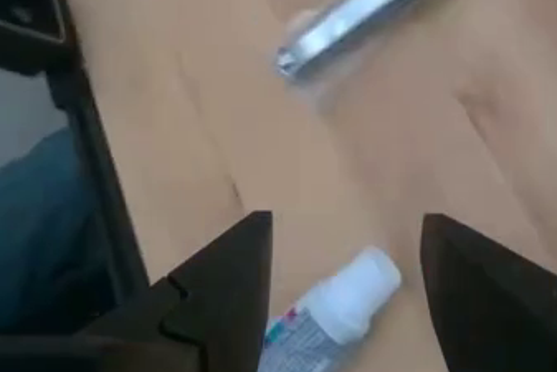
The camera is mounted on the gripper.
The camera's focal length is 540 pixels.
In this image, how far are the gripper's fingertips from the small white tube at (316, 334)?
approximately 8.1 centimetres

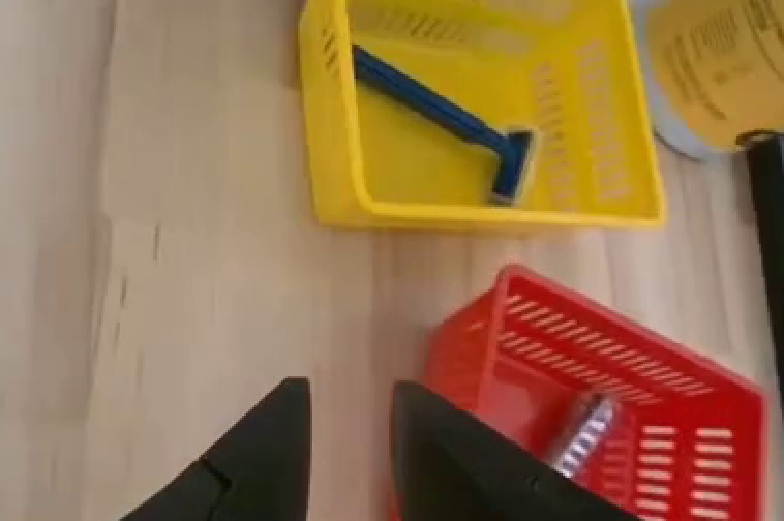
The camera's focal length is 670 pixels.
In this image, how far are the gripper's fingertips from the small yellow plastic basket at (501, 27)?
approximately 25.8 centimetres

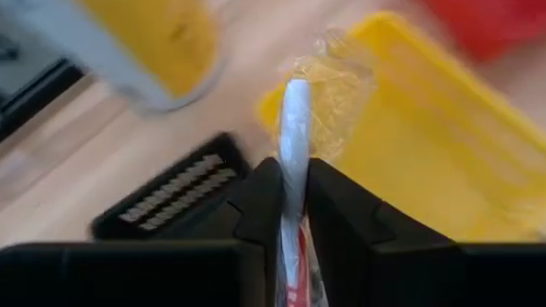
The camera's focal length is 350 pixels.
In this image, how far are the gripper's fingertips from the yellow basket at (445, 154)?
approximately 18.2 centimetres

